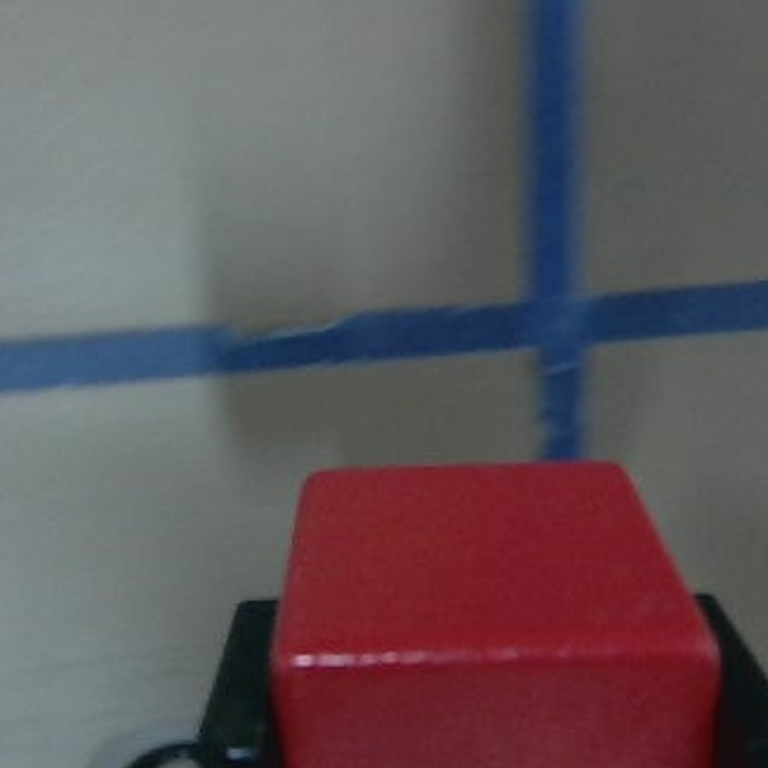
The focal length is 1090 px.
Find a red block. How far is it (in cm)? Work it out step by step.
Position in the image: (493, 651)
Edges: (274, 645), (712, 645)
Span in the image = 712 − 274 = 438 px
Physical span ≈ 4.8 cm
Distance = focal length × physical span ÷ span in the image = 1090 × 4.8 ÷ 438 = 11.9 cm
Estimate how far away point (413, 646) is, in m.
0.118
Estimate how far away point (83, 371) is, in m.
0.208
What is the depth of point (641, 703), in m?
0.119
